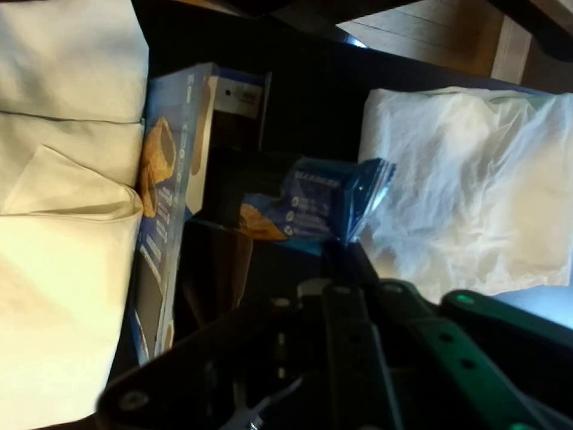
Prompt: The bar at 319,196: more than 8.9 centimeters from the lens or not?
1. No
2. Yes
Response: 2

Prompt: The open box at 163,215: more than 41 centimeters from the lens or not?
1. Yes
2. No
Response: 2

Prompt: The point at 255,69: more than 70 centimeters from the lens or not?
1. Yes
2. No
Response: 2

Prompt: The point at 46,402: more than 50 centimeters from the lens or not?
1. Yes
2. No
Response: 2

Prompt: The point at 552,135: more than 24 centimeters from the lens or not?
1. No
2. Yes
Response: 2

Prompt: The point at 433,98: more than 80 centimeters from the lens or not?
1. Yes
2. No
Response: 2

